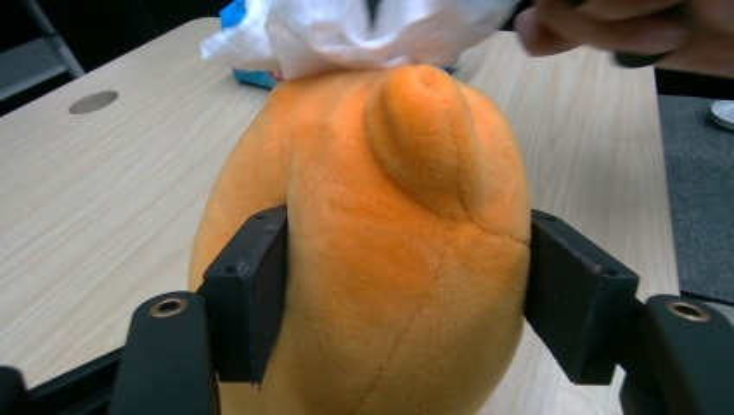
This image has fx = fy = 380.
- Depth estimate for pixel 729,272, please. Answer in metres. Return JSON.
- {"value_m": 0.877}
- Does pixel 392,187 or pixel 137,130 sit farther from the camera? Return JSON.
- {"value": "pixel 137,130"}
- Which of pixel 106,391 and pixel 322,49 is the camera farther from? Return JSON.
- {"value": "pixel 322,49"}
